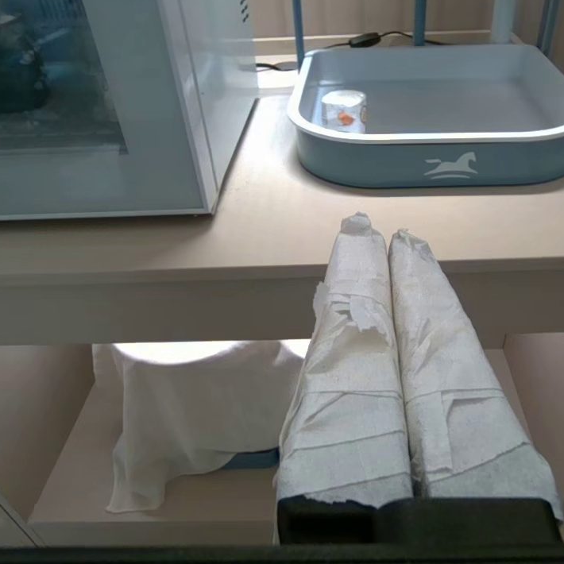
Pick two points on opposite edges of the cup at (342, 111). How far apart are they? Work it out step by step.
Physical span ≈ 5.0 cm
Edges: (321, 111), (365, 111)
Span in pixels = 365 - 321 = 44 px
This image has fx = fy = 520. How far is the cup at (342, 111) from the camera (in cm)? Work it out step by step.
Depth = focal length × physical span / span in pixels = 520 × 5.0 / 44 = 59.1 cm
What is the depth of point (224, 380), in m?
0.735
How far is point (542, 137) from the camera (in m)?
0.524
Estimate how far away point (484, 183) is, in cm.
55.6
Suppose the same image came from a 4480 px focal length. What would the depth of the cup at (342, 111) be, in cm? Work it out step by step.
Depth = focal length × physical span / span in pixels = 4480 × 5.0 / 44 = 509.1 cm
